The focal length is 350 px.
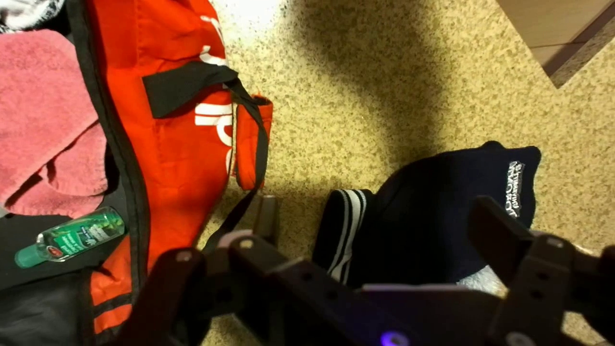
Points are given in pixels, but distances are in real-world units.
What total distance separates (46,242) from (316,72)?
0.35 m

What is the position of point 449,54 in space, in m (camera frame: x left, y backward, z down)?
(-0.169, -0.427, -0.145)

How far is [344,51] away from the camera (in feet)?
1.34

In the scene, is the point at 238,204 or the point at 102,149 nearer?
the point at 102,149

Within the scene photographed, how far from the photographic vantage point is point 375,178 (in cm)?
45.7

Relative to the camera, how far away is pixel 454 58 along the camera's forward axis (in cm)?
42.9

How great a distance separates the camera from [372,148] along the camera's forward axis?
0.45m

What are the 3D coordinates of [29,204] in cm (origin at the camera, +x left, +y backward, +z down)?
(28.8, -36.2, 3.1)

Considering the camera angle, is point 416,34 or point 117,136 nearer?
point 117,136

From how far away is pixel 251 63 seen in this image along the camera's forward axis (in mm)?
399

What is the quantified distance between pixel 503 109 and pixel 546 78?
66 mm

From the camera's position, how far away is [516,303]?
0.08 m

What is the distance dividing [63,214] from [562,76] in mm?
619

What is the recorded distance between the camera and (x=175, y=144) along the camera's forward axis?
0.33 metres

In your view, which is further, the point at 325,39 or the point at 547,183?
the point at 547,183

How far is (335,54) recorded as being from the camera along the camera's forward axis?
0.41 metres

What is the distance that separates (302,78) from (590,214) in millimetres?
465

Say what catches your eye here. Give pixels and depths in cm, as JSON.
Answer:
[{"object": "red bag", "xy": [168, 158], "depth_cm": 33.0}, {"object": "pink cloth", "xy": [43, 115], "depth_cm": 32.5}, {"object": "green bottle", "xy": [82, 236], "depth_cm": 38.6}]
